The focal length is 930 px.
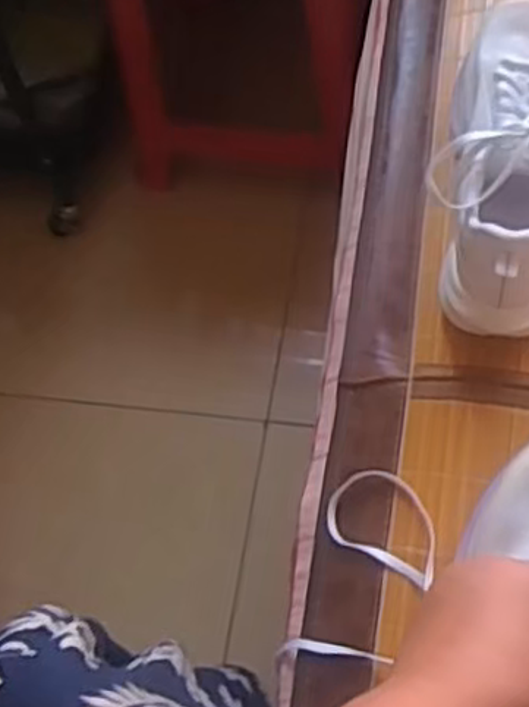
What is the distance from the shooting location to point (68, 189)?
1368 millimetres

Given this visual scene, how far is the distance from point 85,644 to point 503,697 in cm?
20.0

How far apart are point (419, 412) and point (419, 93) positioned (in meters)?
0.300

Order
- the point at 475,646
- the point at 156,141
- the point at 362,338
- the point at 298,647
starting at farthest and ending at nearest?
the point at 156,141, the point at 362,338, the point at 298,647, the point at 475,646

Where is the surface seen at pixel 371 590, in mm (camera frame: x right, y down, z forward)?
(68, 149, 583)

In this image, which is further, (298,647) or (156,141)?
(156,141)

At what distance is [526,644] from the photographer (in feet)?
1.333

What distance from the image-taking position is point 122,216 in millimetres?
1384

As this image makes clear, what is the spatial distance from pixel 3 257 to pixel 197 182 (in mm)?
304

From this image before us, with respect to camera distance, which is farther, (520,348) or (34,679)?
(520,348)

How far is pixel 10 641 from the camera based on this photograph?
1.499 feet

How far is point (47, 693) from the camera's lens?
39.7 cm

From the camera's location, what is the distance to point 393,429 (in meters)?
0.627

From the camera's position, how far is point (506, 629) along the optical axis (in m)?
0.412

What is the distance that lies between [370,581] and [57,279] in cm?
91.6

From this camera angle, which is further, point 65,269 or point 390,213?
point 65,269

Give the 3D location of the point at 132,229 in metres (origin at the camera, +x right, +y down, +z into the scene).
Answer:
(-0.191, -0.180, 1.384)

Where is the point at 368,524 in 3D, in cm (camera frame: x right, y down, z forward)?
(6.8, 11.1, 60.3)

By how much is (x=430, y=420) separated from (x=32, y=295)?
35.16 inches

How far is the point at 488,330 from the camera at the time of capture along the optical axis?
608 mm

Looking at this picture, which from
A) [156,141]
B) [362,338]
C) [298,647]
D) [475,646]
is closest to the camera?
[475,646]

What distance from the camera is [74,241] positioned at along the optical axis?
139.3 cm

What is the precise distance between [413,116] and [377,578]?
0.386 metres
